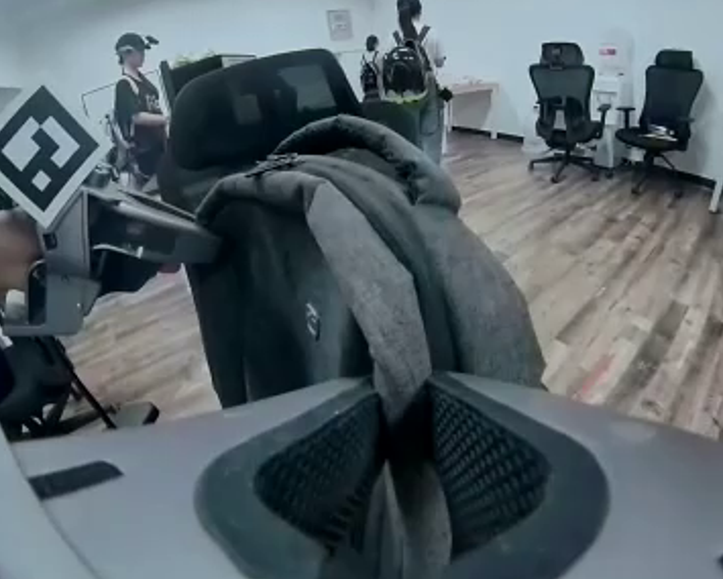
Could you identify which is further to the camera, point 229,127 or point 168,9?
point 168,9

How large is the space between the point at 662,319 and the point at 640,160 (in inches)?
89.95

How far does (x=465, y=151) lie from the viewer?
132.03 inches

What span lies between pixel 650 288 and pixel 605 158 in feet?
6.089

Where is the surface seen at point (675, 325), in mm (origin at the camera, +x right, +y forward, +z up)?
(1359, 974, -234)

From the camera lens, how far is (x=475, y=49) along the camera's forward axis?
311.1cm

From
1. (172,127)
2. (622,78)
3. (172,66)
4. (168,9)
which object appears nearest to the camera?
(172,127)

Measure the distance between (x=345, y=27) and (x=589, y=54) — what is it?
4348mm

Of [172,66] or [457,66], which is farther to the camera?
[457,66]

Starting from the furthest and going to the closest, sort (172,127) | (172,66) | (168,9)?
1. (168,9)
2. (172,66)
3. (172,127)

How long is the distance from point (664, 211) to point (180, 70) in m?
3.235

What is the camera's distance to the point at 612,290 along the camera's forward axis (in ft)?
4.071

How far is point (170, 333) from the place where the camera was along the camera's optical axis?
1623mm

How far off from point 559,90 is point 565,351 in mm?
2055

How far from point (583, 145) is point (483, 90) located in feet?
5.642

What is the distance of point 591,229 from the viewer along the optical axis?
164.9cm

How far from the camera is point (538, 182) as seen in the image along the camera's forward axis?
2.336 meters

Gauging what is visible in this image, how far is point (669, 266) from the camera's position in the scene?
1223 mm

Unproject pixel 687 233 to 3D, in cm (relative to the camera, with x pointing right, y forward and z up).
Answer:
(212.9, 135.0, 26.1)

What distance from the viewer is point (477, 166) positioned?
2897 millimetres

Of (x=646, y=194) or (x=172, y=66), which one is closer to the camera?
(x=172, y=66)

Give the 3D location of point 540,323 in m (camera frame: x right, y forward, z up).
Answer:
(0.777, 1.230, -0.173)

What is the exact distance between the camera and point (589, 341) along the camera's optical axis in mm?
1085
